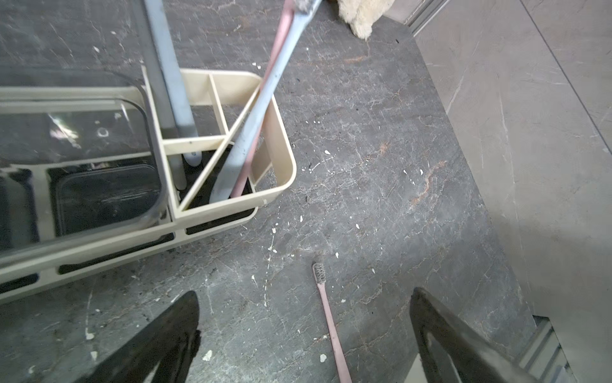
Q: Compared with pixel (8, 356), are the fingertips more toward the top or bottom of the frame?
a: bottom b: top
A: b
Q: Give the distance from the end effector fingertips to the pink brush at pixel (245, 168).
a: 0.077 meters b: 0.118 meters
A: b
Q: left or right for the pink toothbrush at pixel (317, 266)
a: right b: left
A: a
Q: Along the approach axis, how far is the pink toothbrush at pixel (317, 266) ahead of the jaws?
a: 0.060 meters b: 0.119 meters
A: b
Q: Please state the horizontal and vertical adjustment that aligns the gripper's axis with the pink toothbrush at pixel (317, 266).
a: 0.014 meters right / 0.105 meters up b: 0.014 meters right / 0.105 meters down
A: b
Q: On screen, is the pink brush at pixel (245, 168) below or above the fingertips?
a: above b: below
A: a
